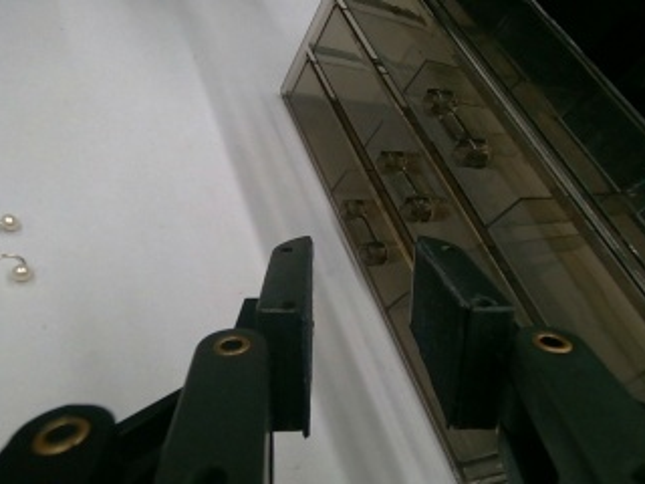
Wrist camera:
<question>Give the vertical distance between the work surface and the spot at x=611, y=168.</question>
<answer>0.077 meters</answer>
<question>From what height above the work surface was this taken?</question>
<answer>0.161 meters</answer>
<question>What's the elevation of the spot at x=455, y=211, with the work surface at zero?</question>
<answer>0.065 meters</answer>
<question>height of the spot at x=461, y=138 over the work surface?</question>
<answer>0.085 meters</answer>
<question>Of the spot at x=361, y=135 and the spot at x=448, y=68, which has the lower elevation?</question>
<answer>The spot at x=361, y=135</answer>
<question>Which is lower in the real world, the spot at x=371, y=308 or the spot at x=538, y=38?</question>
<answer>The spot at x=371, y=308</answer>
